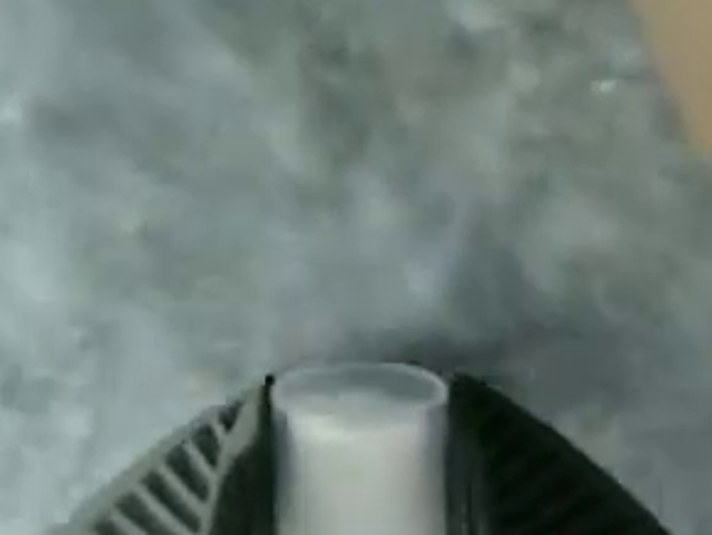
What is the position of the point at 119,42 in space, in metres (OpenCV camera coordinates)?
(-0.024, -0.023, 0.115)

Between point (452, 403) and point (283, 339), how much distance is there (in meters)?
0.020

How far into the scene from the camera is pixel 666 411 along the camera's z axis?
11.8cm

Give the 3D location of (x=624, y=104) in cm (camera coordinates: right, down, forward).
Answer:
(2.7, -1.7, 11.2)

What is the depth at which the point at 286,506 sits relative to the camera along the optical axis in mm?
118

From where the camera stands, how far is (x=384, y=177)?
11.6cm

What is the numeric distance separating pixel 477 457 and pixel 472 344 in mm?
14

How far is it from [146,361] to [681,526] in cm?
6.3

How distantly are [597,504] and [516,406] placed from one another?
1.9 cm

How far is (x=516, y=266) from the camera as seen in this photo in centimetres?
11.7

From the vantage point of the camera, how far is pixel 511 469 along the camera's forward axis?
0.108m

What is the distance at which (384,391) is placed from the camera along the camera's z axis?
117 millimetres

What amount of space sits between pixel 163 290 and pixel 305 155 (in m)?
0.022

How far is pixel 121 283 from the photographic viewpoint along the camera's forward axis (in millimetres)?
122

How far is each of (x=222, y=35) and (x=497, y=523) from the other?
56 mm

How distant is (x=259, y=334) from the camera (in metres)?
0.122

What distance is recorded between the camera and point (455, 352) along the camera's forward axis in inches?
4.75

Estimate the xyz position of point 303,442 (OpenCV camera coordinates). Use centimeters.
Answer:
(-0.5, 1.8, 11.4)
